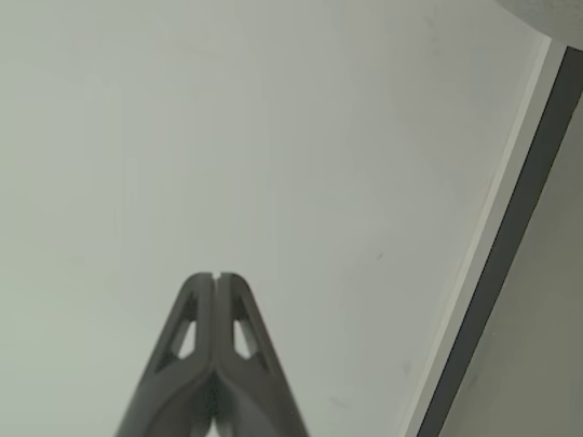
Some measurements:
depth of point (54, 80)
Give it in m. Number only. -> 0.565
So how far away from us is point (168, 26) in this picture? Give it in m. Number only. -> 0.566
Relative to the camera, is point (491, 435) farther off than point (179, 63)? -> yes
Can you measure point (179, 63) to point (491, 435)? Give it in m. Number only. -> 0.679
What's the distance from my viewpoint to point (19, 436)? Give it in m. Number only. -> 0.771
